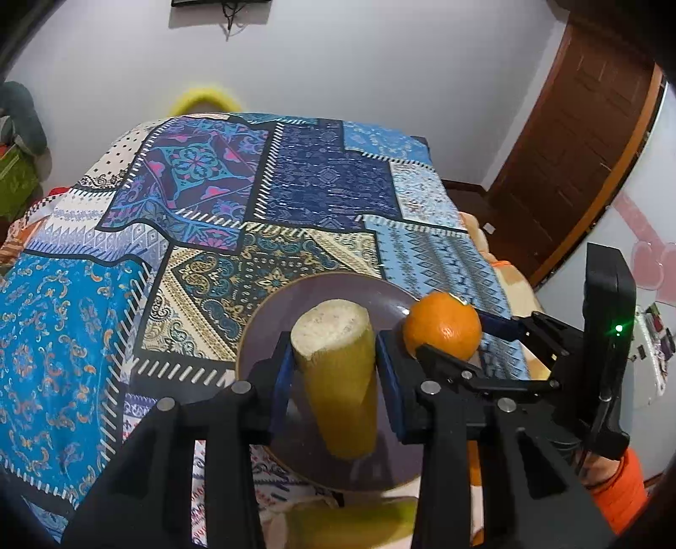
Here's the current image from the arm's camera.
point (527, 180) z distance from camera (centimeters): 152.4
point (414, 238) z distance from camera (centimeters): 35.3
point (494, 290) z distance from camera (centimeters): 31.0
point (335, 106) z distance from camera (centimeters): 108.5
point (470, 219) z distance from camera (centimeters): 43.1
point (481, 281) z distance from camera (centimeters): 31.8
